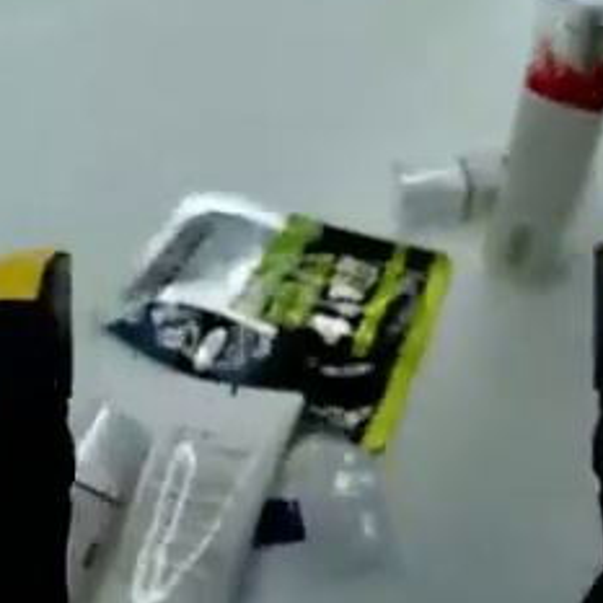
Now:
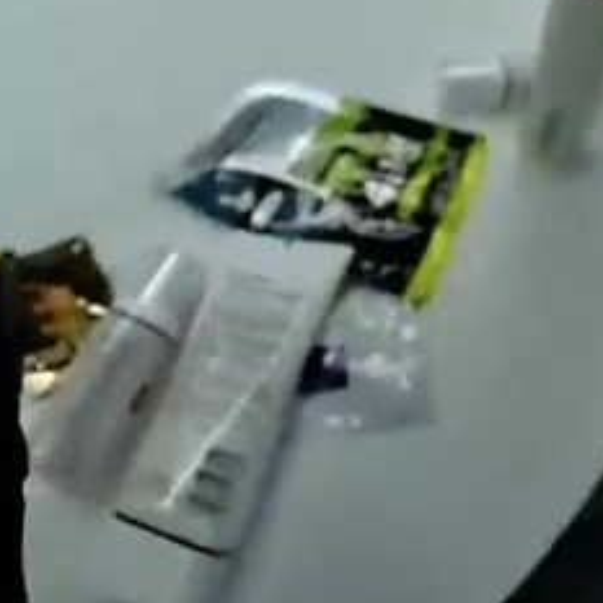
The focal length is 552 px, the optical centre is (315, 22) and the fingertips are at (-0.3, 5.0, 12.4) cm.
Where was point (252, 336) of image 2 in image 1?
[195, 499]
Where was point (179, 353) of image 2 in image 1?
[125, 514]
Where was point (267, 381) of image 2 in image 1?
[214, 544]
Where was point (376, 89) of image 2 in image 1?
[326, 201]
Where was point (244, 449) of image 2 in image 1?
out of view
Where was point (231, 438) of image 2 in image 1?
out of view
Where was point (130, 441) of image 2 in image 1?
[89, 591]
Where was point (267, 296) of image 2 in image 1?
[211, 453]
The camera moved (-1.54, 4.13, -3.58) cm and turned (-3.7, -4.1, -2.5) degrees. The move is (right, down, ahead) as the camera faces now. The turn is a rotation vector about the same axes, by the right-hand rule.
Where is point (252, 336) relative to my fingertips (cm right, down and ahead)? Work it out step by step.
Same point in image 1: (195, 499)
Lens distortion: too large to triangulate
Depth by eye ≈ 19.5 cm
Right of the camera ≈ -2.6 cm
Down from the camera ≈ 12.7 cm
Offset = (right, down, depth) - fingertips = (-2.6, 12.7, 19.5) - (-0.3, 5.0, 12.4) = (-2.3, 7.7, 7.1) cm
If I closed now, would that point be between the fingertips? no
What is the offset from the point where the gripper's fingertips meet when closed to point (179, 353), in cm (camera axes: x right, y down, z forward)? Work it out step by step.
Same point in image 1: (125, 514)
Lens distortion: too large to triangulate
Depth by eye ≈ 19.0 cm
Right of the camera ≈ -5.5 cm
Down from the camera ≈ 13.5 cm
Offset = (right, down, depth) - fingertips = (-5.5, 13.5, 19.0) - (-0.3, 5.0, 12.4) = (-5.2, 8.5, 6.6) cm
If I closed now, would that point be between the fingertips? no
